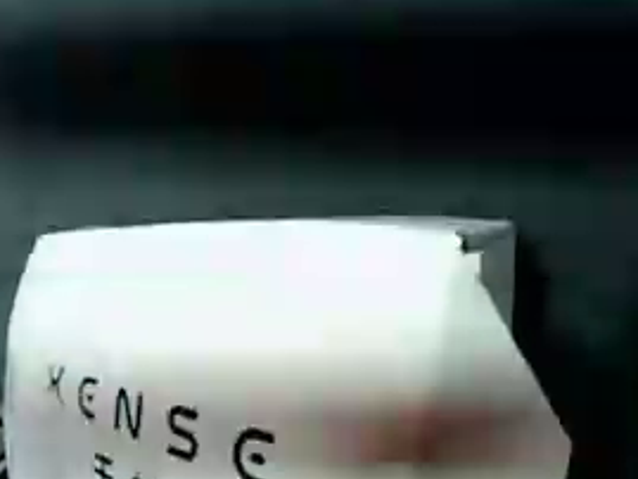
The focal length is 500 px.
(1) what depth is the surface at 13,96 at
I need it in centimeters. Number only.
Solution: 29.4
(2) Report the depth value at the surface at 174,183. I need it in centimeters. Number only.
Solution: 20.8
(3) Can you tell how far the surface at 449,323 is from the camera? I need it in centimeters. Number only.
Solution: 9.7
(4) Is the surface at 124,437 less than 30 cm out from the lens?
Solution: yes
